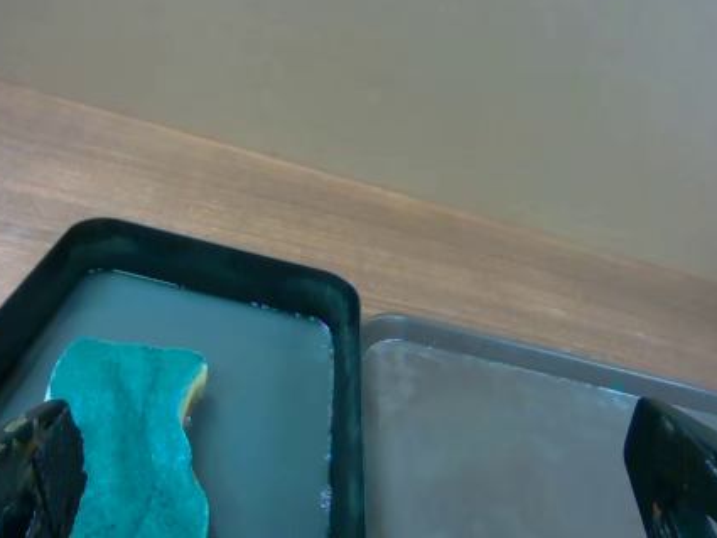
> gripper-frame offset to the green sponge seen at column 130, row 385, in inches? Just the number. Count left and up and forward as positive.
4.2, -4.2, 5.1
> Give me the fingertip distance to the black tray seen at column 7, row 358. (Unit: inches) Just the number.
9.9
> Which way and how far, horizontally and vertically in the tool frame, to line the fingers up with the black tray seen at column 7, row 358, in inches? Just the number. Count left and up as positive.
6.9, -4.1
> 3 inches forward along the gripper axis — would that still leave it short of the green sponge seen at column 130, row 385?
yes
